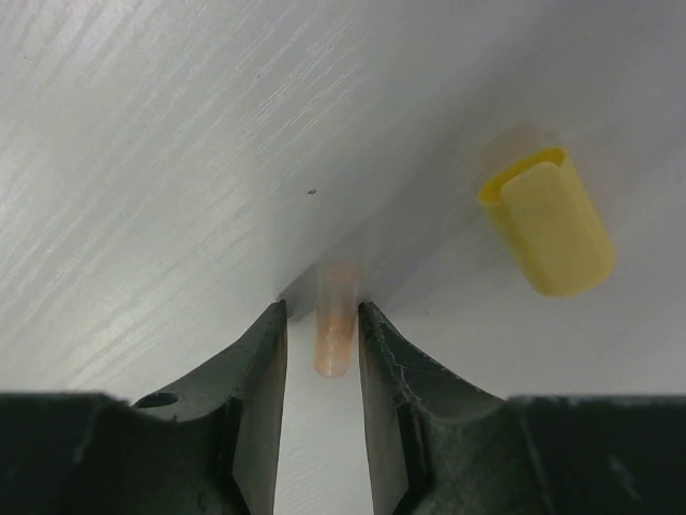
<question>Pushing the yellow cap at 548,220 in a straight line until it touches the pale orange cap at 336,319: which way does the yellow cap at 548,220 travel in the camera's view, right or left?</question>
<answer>left</answer>
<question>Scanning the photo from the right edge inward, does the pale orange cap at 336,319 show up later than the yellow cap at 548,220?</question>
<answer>yes</answer>
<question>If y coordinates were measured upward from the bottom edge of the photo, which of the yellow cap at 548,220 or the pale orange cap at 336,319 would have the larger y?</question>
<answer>the yellow cap</answer>
